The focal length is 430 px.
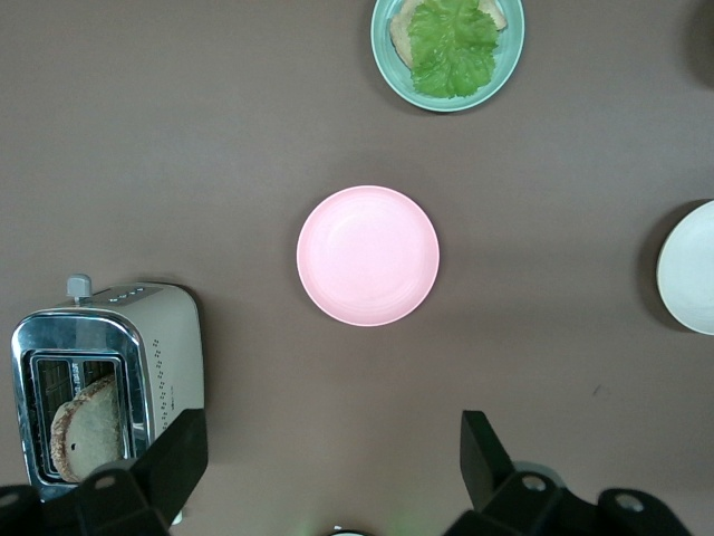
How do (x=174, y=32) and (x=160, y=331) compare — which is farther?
(x=174, y=32)

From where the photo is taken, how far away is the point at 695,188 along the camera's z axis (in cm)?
60.7

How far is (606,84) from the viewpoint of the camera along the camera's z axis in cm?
58.6

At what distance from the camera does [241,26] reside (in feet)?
1.905

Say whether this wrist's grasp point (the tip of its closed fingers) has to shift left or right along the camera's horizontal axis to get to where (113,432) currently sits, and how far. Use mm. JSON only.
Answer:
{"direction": "left", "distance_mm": 277}

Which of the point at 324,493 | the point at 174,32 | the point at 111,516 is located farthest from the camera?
the point at 324,493

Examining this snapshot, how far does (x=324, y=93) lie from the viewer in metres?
0.594

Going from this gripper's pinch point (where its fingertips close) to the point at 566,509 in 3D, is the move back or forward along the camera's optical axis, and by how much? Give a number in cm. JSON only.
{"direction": "back", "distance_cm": 6.3}

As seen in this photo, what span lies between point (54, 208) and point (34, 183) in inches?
1.69

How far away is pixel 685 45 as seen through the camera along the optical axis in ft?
1.893

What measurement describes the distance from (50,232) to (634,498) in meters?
0.749

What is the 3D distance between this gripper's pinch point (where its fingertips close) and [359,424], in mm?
539

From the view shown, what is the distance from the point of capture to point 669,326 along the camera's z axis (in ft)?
2.101

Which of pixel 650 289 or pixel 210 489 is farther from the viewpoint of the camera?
pixel 210 489

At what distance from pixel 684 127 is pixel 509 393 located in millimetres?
450

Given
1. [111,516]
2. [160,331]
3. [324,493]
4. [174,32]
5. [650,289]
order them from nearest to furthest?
[111,516] → [160,331] → [174,32] → [650,289] → [324,493]

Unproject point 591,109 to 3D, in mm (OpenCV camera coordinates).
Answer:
(319, -225, 592)

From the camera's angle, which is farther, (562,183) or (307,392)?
(307,392)

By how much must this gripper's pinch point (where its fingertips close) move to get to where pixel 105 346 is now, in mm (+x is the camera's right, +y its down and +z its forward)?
(-272, 19, 311)

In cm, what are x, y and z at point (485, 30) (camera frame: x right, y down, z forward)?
(15.9, -30.7, 54.3)

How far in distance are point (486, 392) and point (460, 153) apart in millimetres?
359

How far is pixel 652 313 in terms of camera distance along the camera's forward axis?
25.10 inches

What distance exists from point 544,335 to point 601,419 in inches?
6.59

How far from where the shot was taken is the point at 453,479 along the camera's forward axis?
0.687m

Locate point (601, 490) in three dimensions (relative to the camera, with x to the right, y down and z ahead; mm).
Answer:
(387, 349, 687)

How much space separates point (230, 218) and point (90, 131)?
0.749 feet

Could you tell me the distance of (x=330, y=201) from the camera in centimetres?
59.8
